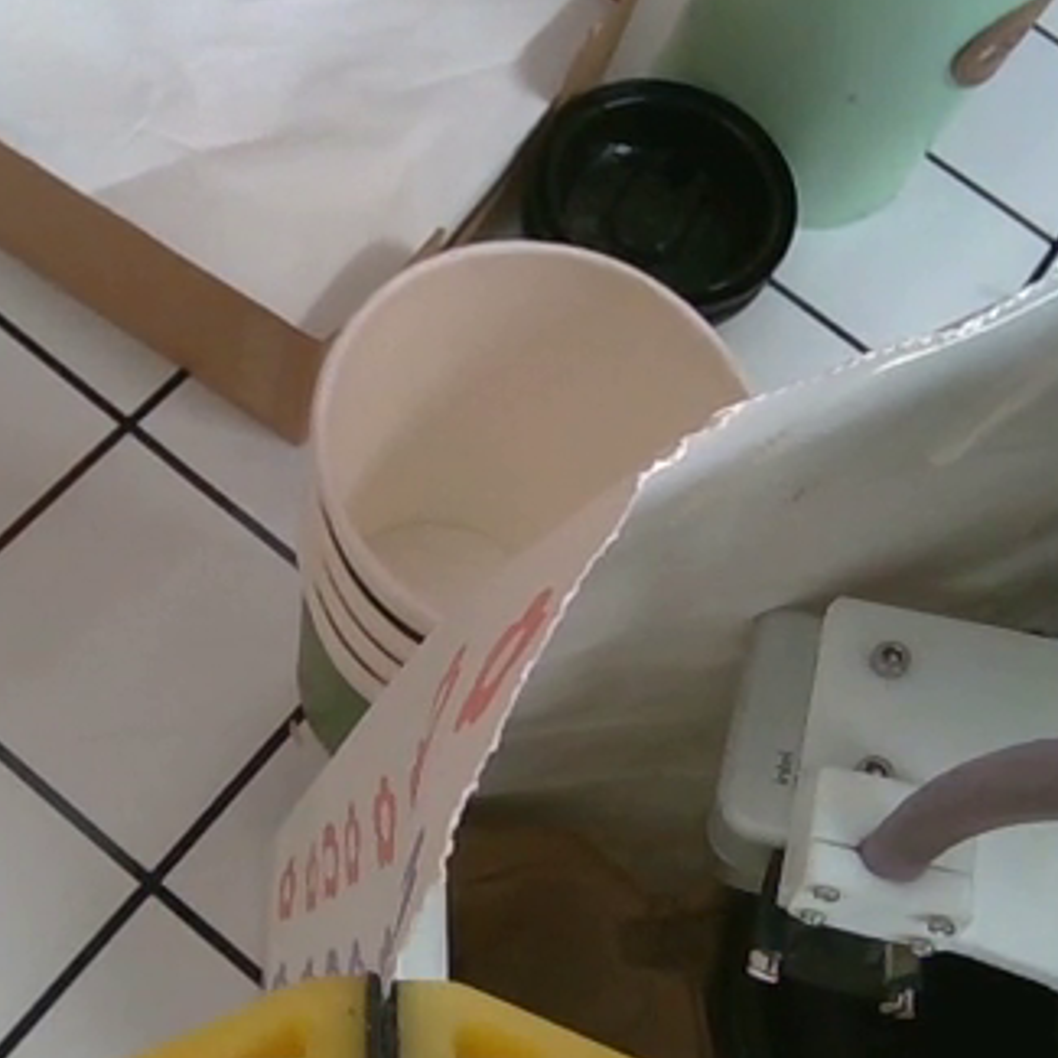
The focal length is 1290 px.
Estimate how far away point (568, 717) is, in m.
0.239
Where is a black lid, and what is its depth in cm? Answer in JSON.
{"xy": [655, 174], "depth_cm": 44.5}
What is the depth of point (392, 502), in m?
0.323
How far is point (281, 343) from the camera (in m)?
0.365
